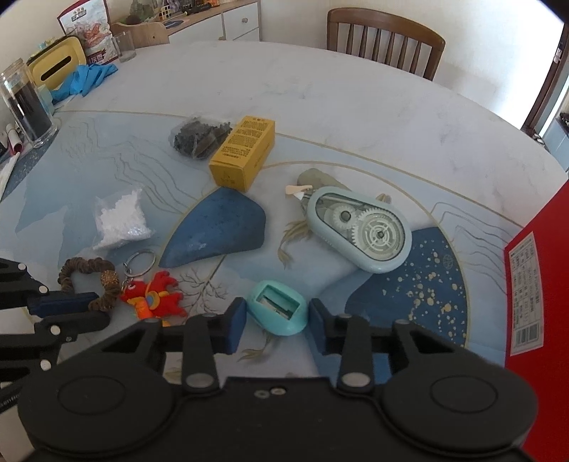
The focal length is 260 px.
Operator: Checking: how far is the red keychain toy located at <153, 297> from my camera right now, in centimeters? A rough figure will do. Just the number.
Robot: 16
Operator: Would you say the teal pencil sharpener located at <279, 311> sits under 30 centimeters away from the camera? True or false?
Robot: true
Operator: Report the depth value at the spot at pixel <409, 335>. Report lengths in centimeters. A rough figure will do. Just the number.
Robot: 8
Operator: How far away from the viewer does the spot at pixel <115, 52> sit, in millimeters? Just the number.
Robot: 476
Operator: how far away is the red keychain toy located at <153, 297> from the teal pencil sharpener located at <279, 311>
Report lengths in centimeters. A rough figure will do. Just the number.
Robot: 9
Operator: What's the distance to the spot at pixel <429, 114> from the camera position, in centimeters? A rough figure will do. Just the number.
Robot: 30
